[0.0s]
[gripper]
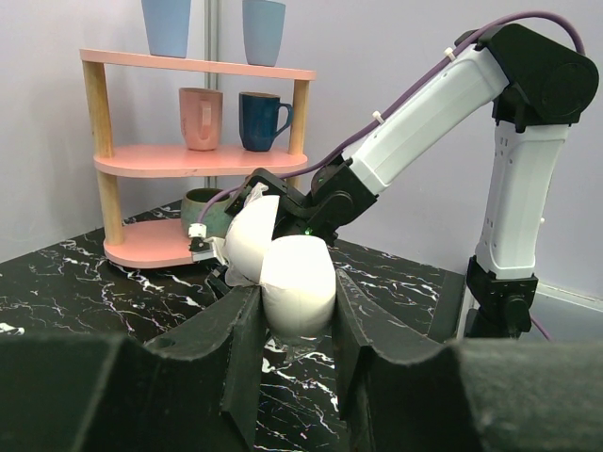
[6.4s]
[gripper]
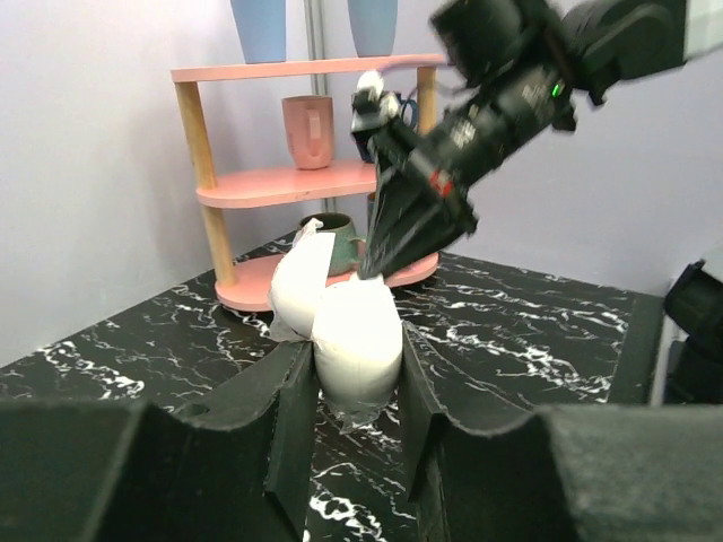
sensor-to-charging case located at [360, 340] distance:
11.1 cm
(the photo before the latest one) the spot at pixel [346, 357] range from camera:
9.7 cm
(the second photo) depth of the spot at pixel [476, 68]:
31.5 cm
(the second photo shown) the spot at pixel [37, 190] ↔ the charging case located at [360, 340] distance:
67.0 cm
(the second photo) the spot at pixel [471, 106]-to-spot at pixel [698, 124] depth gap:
31.6 cm
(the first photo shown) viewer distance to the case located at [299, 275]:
11.6 cm
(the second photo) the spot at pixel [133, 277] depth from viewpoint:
74.2 cm
